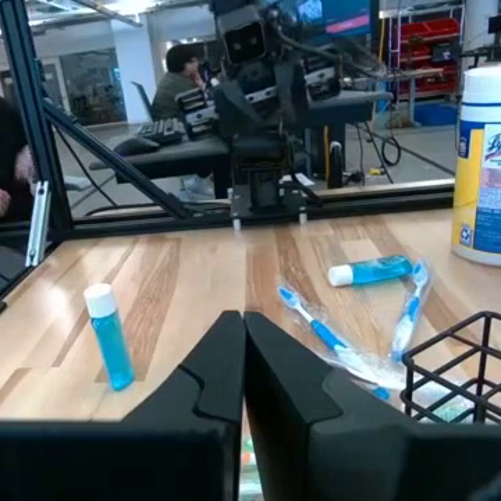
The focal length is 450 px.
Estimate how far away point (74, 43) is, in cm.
447.7
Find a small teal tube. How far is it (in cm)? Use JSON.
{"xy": [386, 269], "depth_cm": 51.5}
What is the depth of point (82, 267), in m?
0.664
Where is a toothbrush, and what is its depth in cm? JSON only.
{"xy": [404, 329], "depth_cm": 42.1}
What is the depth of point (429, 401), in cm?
33.3
